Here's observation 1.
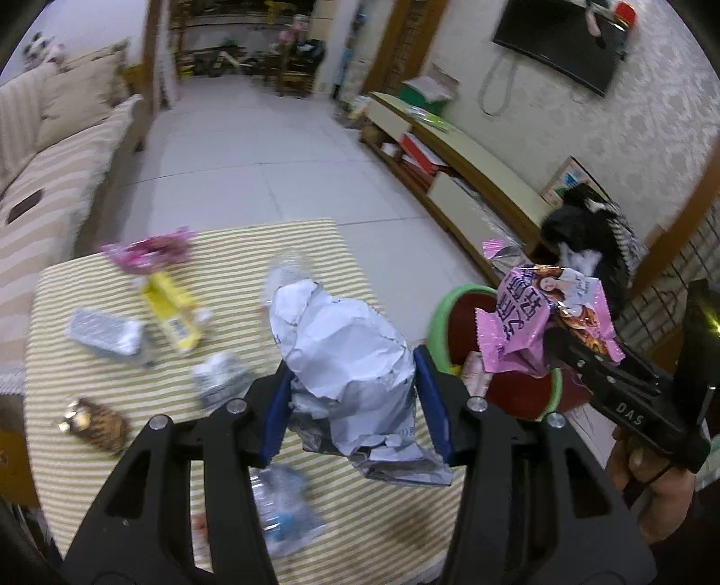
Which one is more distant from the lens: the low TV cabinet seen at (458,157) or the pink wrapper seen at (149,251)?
The low TV cabinet.
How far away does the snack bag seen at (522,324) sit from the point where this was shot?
16.9 cm.
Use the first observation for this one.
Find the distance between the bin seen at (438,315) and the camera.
35.4 cm.
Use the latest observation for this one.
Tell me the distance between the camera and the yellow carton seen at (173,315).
25.5 cm.
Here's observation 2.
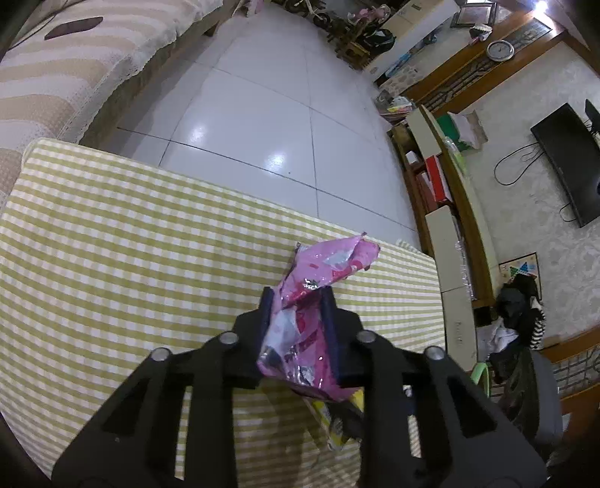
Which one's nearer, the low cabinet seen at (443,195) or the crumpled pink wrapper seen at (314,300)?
The crumpled pink wrapper.
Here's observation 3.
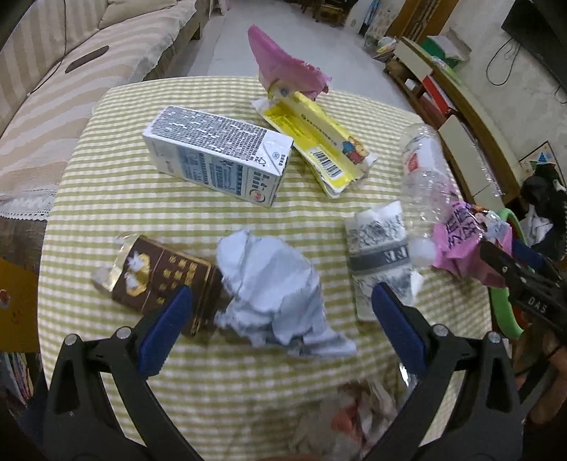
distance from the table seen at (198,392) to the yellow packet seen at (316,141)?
22.7 cm.
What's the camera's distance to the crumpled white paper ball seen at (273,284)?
11.0 cm.
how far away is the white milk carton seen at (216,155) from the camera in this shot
13.2 cm.
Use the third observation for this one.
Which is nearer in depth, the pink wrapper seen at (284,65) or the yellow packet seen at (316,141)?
The pink wrapper.
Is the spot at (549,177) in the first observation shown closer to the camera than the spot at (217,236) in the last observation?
No.
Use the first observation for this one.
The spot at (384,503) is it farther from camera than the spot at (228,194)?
No.
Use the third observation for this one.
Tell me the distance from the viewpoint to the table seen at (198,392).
11.5 cm.
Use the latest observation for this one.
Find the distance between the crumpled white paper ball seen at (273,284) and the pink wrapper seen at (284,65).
15.1 cm.
